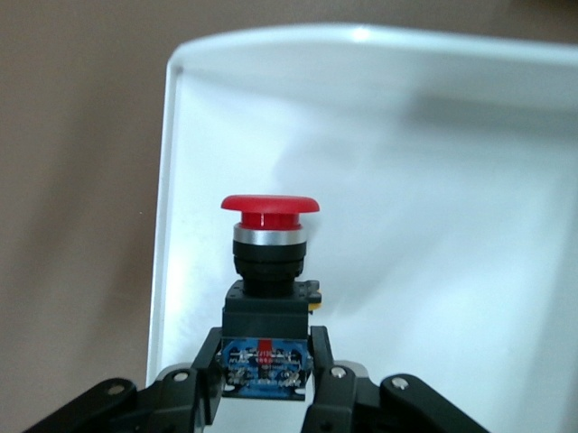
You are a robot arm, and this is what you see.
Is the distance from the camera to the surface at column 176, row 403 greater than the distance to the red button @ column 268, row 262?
nope
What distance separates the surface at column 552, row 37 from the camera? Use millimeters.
296 mm
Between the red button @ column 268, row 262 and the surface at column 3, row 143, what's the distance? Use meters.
0.346 m
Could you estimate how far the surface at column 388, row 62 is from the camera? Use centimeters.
19.6 cm
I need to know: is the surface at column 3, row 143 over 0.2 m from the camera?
yep
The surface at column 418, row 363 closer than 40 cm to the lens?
yep
